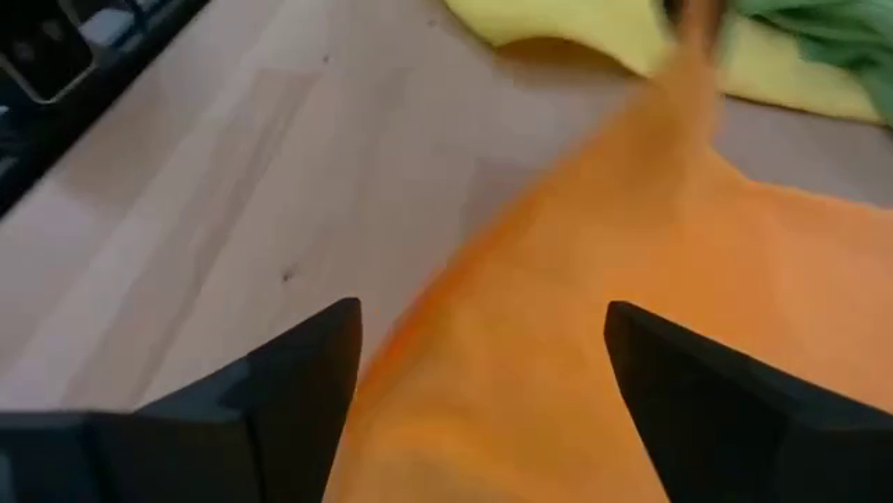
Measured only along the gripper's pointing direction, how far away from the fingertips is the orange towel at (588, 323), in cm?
6.0 cm

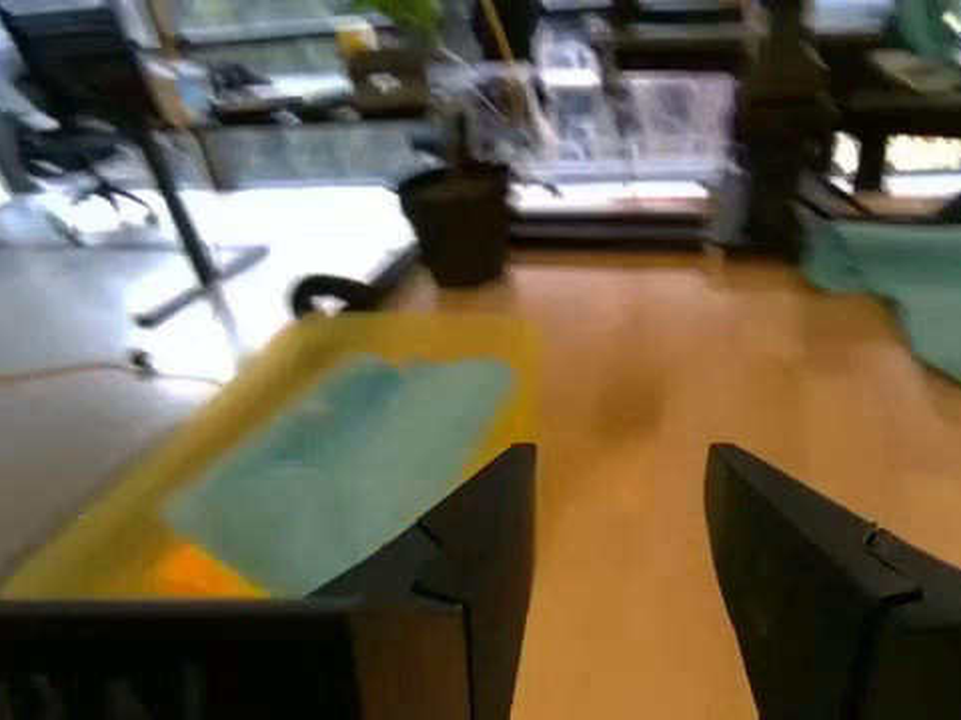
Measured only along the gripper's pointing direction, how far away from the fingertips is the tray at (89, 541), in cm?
17.0 cm

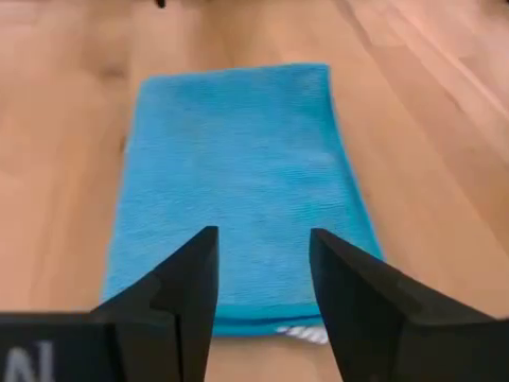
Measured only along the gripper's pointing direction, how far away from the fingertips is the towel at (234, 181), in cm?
11.0 cm

